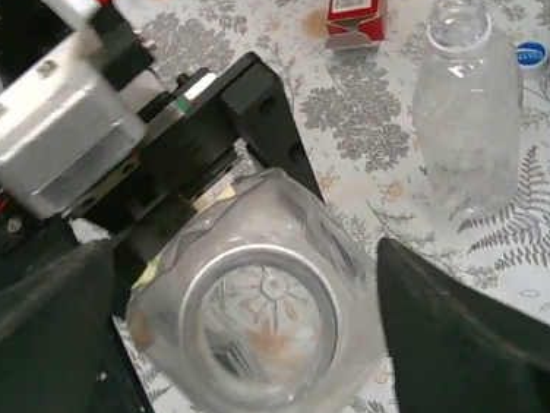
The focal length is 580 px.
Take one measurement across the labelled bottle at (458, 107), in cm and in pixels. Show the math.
Real span ≈ 6.3 cm
Edge pixels: (413, 107), (521, 107)
Span in the image = 521 - 413 = 108 px
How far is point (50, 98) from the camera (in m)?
0.167
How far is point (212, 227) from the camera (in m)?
0.181
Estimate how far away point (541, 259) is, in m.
0.409
